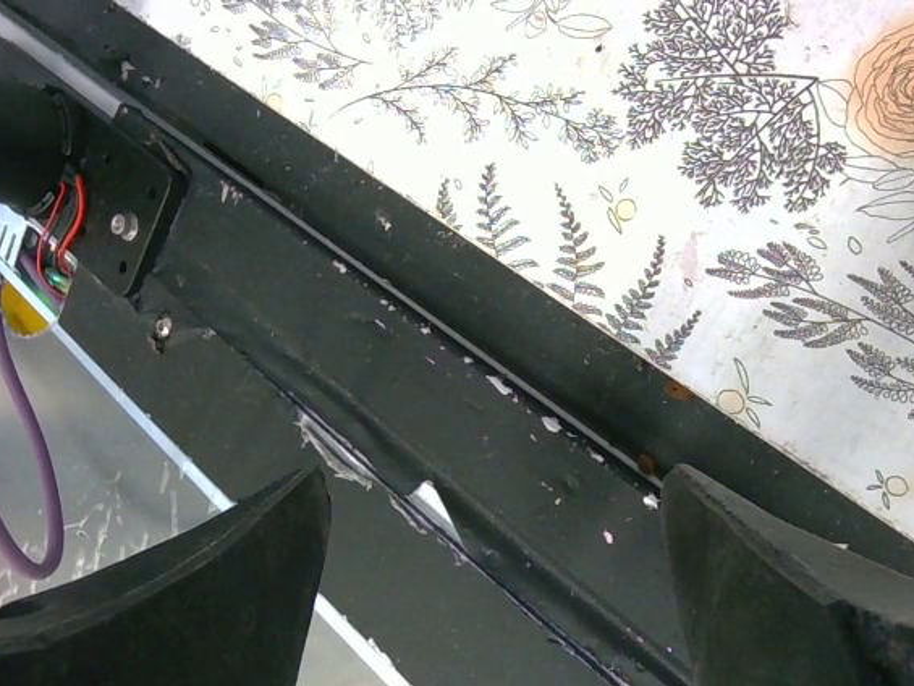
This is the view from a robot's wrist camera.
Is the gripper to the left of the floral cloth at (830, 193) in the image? Yes.
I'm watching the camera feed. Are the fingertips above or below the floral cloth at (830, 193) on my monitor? Below.
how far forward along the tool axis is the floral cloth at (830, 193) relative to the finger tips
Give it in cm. 9.8
